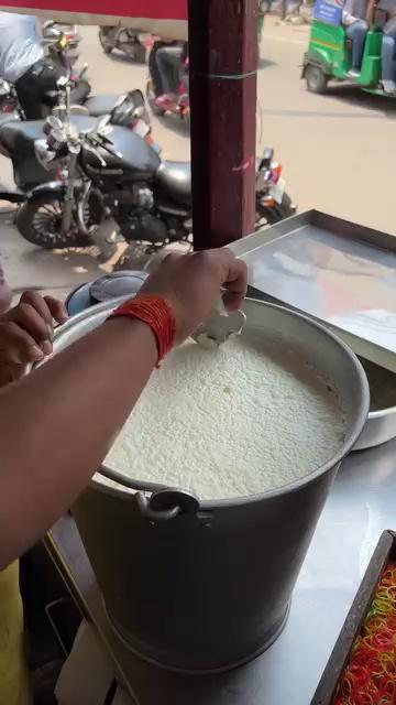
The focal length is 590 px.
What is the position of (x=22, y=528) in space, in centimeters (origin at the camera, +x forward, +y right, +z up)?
(41, -12, -12)

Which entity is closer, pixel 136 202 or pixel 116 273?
pixel 116 273

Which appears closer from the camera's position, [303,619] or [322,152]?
[303,619]

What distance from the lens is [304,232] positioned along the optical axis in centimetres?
155

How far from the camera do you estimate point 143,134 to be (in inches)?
147

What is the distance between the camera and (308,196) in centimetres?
434

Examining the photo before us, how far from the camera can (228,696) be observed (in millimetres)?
800

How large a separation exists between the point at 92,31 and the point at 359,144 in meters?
7.07

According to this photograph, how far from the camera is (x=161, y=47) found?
19.6ft

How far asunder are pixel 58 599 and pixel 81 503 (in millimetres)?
748

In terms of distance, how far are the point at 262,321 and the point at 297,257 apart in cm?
60

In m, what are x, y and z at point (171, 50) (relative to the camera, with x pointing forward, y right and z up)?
(5.86, -0.27, 2.99)

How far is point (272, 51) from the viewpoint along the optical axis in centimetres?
884

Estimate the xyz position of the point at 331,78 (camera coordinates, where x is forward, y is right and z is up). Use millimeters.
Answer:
(6727, 1519, 3106)

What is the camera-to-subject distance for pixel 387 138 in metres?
5.50

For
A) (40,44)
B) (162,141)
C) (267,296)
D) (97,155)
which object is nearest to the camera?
(267,296)

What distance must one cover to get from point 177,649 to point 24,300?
1.61ft

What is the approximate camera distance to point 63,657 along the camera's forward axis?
138cm

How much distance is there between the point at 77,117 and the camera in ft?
12.0

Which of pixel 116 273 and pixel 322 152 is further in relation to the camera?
pixel 322 152

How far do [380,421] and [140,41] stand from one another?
27.8 feet

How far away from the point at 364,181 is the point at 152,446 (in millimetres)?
4347

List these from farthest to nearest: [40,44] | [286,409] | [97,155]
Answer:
1. [40,44]
2. [97,155]
3. [286,409]
